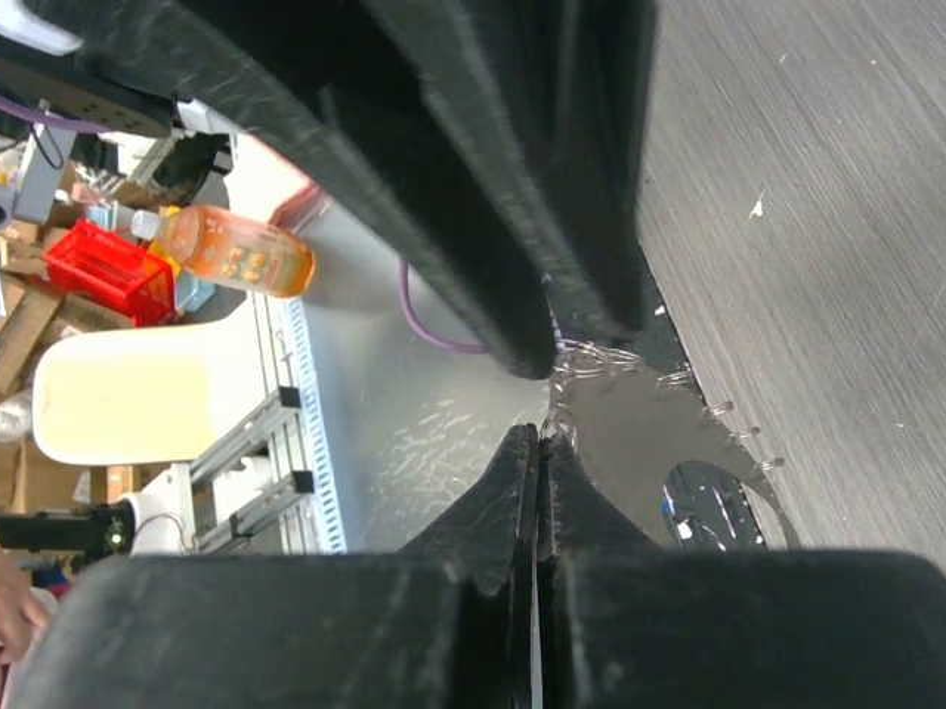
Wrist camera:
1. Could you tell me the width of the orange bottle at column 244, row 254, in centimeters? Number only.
8.6
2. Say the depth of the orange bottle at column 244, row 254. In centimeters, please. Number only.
76.7
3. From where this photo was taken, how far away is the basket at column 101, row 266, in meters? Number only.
2.603
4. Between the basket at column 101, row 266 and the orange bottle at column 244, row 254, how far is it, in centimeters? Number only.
237.7
